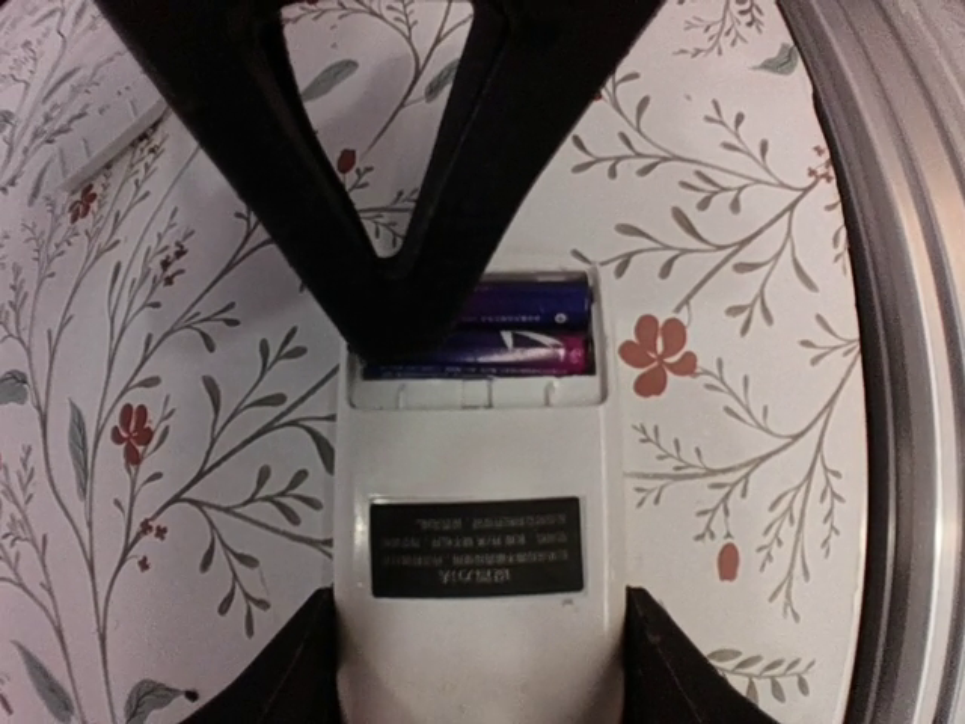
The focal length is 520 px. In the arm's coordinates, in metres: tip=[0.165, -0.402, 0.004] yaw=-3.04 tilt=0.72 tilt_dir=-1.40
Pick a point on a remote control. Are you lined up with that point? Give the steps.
Remote control: pixel (477, 468)
Spot straight below the gripper: (479, 615)
Gap right in the picture ~ 0.001 m
Gap up in the picture ~ 0.029 m
Picture right, in the arm's axes = (cos(yaw), sin(yaw)) = (cos(-3.04), sin(-3.04)) = (-0.995, -0.101)
Picture up, in the arm's axes = (-sin(yaw), cos(yaw)) = (0.101, -0.995)
Move = gap right * picture right + gap up * picture up = 0.001 * (-0.995, -0.101) + 0.029 * (0.101, -0.995) = (0.002, -0.029) m
Goal = tip + move = (0.165, -0.402) + (0.002, -0.029) = (0.167, -0.431) m
Length of the move = sqrt(0.002**2 + (-0.029)**2) = 0.029 m
Lined up (within 0.02 m)? 0.029 >= 0.02, so no
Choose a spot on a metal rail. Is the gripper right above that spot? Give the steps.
Metal rail: pixel (905, 377)
Spot straight below the gripper: (479, 615)
Gap right in the picture ~ 0.119 m
Gap up in the picture ~ 0.047 m
Picture right, in the arm's axes = (cos(yaw), sin(yaw)) = (cos(-3.04), sin(-3.04)) = (-0.995, -0.101)
Picture up, in the arm's axes = (-sin(yaw), cos(yaw)) = (0.101, -0.995)
Move = gap right * picture right + gap up * picture up = 0.119 * (-0.995, -0.101) + 0.047 * (0.101, -0.995) = (-0.114, -0.059) m
Goal = tip + move = (0.165, -0.402) + (-0.114, -0.059) = (0.051, -0.461) m
Length of the move = sqrt((-0.114)**2 + (-0.059)**2) = 0.128 m
Lined up (within 0.02 m)? 0.128 >= 0.02, so no
